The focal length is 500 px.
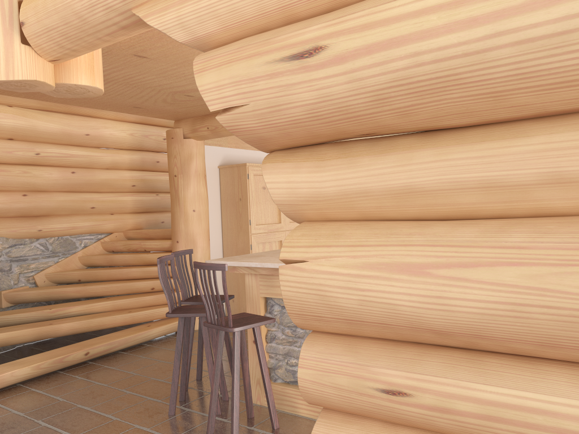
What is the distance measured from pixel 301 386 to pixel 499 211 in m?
1.01

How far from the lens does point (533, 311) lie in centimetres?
145

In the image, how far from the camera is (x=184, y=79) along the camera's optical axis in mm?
5085

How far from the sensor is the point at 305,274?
6.26 feet

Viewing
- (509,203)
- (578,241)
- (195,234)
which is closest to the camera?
(578,241)

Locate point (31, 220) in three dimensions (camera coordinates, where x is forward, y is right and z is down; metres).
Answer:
(6.82, -3.51, 0.04)

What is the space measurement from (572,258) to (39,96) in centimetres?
563

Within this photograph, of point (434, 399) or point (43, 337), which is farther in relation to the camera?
point (43, 337)

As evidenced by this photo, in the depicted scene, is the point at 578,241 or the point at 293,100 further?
the point at 293,100

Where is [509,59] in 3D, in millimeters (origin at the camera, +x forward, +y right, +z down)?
(1462, 642, -459)

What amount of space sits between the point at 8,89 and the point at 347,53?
2.75 metres

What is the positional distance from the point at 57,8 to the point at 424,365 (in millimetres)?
2791

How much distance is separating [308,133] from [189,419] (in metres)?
3.03

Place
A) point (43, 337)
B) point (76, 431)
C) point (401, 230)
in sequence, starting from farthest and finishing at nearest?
point (43, 337) → point (76, 431) → point (401, 230)

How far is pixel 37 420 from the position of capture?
421cm

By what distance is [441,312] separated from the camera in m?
1.61

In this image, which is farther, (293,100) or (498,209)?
(293,100)

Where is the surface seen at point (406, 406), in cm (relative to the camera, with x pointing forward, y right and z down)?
(173, 40, 65)

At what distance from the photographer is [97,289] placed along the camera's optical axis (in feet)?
22.3

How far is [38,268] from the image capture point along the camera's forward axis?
6.91 m

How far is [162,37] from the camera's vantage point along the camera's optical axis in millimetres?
3838

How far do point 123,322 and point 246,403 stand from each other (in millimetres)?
3033

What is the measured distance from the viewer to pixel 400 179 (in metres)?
1.80
